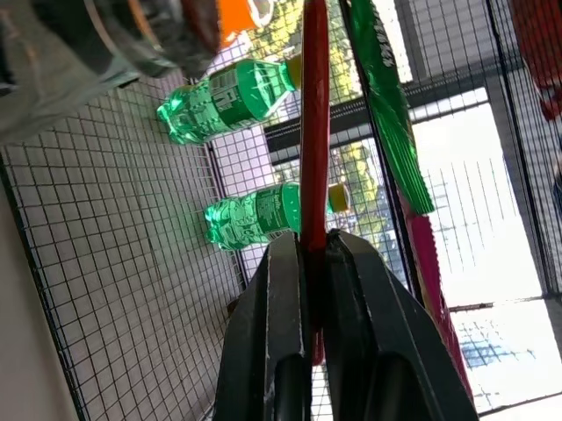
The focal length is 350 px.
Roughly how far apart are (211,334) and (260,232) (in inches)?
4.49

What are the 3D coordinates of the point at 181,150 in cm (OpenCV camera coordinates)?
(-10.6, -6.6, 38.1)

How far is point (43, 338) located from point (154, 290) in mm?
97

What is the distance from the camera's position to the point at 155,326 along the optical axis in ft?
0.899

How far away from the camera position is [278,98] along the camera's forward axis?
1.089 feet

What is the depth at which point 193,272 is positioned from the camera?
347 mm

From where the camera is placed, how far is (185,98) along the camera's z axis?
340 millimetres

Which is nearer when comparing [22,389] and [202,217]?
[22,389]

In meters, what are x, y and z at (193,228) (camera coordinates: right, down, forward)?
(-0.089, 0.019, 0.368)

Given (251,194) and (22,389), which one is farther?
(251,194)

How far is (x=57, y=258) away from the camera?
20.5 cm

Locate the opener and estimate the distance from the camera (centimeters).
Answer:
[314,132], 8.1 centimeters

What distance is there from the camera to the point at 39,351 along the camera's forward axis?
0.186 meters

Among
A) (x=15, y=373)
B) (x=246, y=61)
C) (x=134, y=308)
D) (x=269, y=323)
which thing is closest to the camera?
(x=269, y=323)

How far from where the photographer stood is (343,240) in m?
0.086

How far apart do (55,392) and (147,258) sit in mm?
115

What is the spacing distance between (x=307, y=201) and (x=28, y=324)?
0.610ft

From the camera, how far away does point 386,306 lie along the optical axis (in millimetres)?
64
